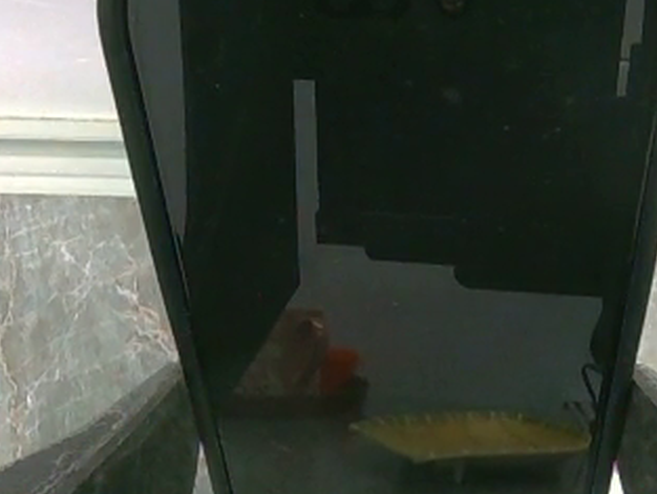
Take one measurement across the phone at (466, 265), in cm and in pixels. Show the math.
Real size: about 7.5 cm
Endpoints: (157, 262), (652, 268)
Size in the image = sqrt((652 - 157)^2 + (268 - 262)^2) = 495 px
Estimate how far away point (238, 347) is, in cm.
13.5
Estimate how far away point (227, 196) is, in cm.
11.7
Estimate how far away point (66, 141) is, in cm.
34.8
